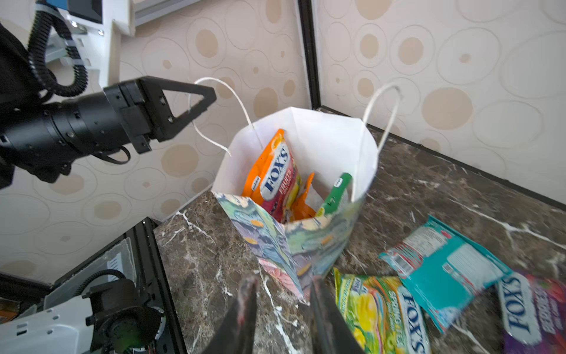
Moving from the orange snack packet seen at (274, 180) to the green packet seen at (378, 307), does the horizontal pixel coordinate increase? yes
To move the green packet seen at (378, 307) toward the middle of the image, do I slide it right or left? left
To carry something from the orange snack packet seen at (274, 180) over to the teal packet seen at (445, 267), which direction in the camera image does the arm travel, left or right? right
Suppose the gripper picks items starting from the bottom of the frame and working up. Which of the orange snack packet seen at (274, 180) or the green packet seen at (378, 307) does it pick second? the orange snack packet
